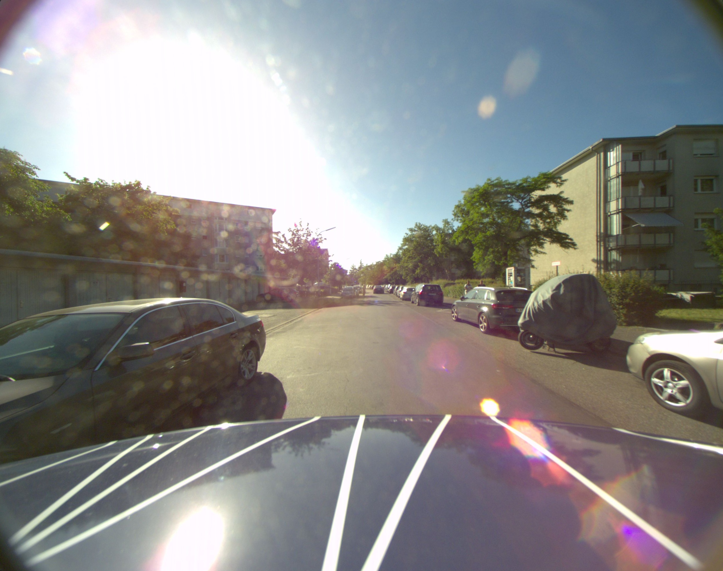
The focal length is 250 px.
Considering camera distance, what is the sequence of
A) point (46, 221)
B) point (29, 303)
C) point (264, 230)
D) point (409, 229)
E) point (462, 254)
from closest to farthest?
point (29, 303) < point (46, 221) < point (264, 230) < point (462, 254) < point (409, 229)

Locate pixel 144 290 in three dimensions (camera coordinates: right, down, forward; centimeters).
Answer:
(-1148, 10, 1332)

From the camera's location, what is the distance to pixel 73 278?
1004 centimetres

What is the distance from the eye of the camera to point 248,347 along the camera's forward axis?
4136 millimetres

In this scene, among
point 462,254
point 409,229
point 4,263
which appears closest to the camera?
point 4,263

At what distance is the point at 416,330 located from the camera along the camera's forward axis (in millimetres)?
8976

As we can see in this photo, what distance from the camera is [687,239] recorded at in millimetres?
18254

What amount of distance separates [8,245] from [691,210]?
43128 millimetres

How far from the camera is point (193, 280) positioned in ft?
56.0

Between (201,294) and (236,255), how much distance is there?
3098 centimetres

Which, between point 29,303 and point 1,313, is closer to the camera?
point 1,313

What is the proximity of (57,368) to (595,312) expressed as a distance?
866 cm

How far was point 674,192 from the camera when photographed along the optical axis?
1832 centimetres

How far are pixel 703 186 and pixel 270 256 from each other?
48413 millimetres

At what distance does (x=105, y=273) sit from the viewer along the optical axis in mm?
11334

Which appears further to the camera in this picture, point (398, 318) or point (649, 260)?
point (649, 260)

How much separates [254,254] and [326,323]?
41078 mm

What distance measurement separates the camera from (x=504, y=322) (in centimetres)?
692

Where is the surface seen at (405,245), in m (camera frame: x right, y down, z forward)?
(12.21, -12.31, 73.53)

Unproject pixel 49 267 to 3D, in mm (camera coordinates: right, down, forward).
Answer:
(-11572, -773, 9371)

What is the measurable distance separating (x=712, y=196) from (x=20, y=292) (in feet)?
126

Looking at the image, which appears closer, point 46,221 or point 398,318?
point 398,318

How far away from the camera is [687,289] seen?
1844 centimetres
